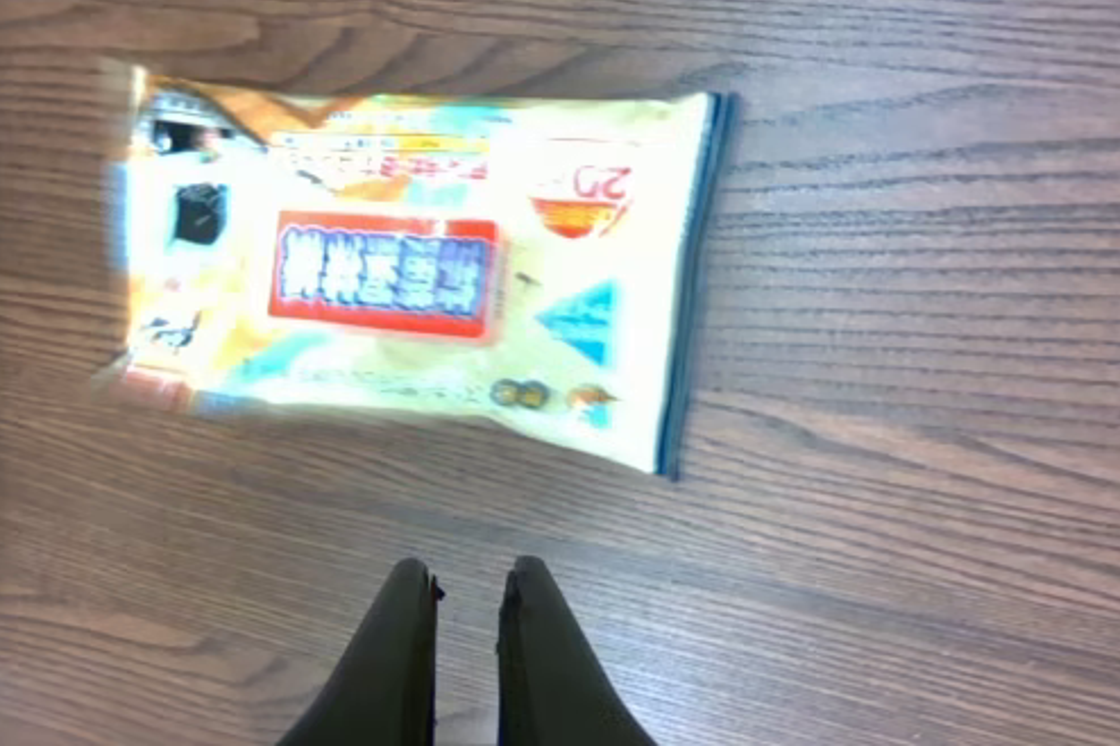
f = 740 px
is the packet seen at (416,255) over 6 cm wide
(yes/no)
Yes

How long is the packet seen at (416,255), as best you can tell? Give it in cm. Round it.
Around 24 cm

What's the distance from my viewpoint to the packet seen at (416,255)? Give it in cm. Round it.
Around 27 cm

